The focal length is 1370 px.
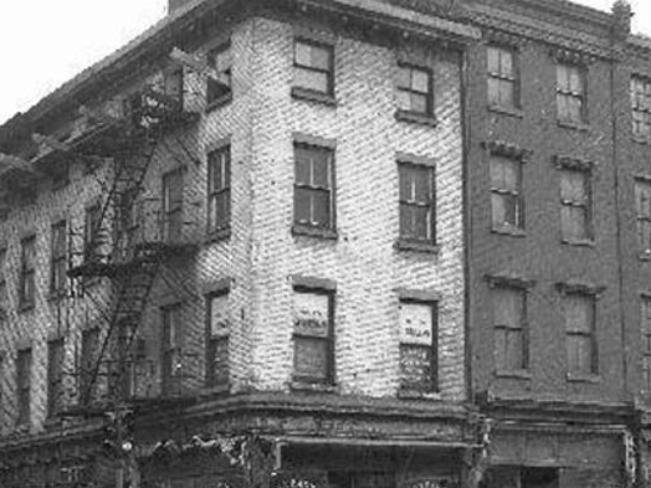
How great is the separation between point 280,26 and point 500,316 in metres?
8.69

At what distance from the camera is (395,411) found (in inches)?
1181

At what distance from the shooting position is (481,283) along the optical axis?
1279 inches

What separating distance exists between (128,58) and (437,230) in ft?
30.4

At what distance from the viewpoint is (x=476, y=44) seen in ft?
110

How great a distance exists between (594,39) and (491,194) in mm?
6016

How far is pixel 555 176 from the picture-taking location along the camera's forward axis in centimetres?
3452

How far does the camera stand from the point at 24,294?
40.6 metres

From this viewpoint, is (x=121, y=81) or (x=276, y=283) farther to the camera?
(x=121, y=81)

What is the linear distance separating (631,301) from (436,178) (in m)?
6.77

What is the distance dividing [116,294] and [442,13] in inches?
424

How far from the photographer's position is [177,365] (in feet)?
105

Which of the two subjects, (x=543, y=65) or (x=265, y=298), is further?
(x=543, y=65)

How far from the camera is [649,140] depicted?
36.6 metres

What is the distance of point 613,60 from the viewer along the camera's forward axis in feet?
119

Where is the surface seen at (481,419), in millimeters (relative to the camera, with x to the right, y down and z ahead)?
(3614, 4062, 31516)

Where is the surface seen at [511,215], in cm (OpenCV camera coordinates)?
(460, -71, 3375)

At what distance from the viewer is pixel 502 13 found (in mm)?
34549

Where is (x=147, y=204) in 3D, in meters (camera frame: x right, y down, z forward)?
(-4.39, -0.98, 34.01)

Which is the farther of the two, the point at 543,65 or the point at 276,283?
the point at 543,65

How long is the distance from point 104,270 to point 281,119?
6300 millimetres
